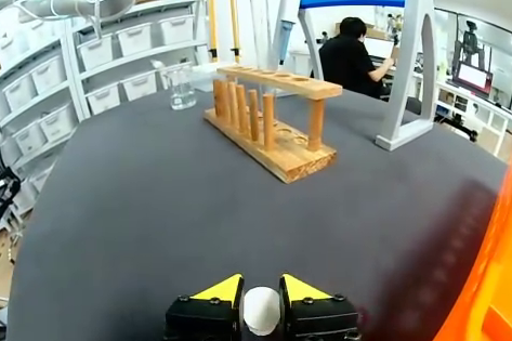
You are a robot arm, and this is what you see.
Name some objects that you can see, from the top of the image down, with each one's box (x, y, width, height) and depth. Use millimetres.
- white storage bin: [159, 15, 35, 30]; 1403 mm
- white storage bin: [117, 23, 35, 33]; 1261 mm
- white storage bin: [78, 35, 36, 35]; 1135 mm
- white metal shelf: [80, 40, 127, 40]; 1278 mm
- glass beaker: [167, 65, 30, 45]; 431 mm
- wooden test tube rack: [205, 66, 137, 117]; 227 mm
- white storage bin: [121, 71, 36, 30]; 1480 mm
- white storage bin: [87, 83, 33, 32]; 1386 mm

